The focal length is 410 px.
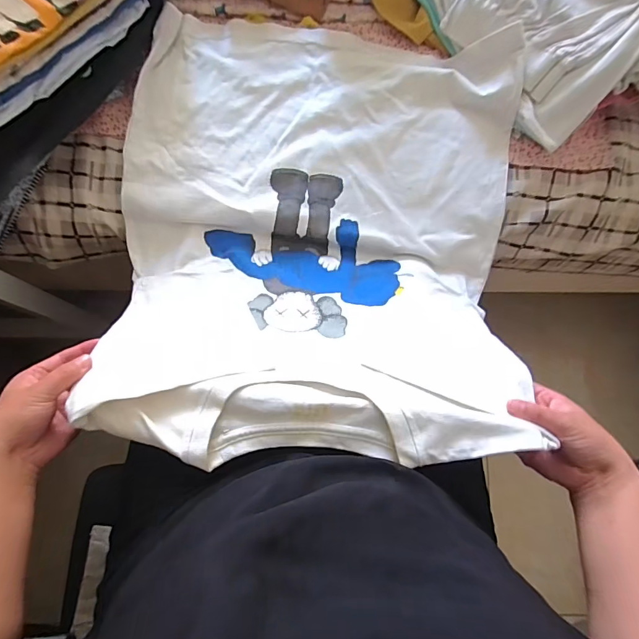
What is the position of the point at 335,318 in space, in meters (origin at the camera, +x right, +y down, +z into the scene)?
(0.017, 0.000, 0.473)

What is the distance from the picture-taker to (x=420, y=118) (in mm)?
573

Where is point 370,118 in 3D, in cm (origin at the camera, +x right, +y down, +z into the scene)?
(6.3, -25.6, 56.0)

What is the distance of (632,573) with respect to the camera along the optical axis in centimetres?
32.1

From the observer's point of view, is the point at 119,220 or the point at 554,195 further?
the point at 554,195

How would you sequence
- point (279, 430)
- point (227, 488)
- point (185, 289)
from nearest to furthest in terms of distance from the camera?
1. point (227, 488)
2. point (279, 430)
3. point (185, 289)

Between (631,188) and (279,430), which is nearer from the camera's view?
(279,430)

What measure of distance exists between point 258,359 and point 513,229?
0.404 m

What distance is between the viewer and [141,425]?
13.50 inches

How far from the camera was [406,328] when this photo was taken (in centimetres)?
46.6

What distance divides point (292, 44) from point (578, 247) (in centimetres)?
47.6

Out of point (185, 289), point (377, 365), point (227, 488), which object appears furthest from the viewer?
point (185, 289)

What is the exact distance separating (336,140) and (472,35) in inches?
8.32

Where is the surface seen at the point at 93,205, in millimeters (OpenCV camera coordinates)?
(-286, -142, 516)

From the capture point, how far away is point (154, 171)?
520mm

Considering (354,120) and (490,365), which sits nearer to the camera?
(490,365)

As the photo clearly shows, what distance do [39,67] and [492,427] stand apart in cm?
58.3

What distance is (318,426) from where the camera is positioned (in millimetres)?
360

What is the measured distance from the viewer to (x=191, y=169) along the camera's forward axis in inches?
20.83

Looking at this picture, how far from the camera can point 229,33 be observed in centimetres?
56.4

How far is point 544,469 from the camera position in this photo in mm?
396

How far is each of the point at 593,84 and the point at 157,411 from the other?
2.005ft

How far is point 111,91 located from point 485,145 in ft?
1.582
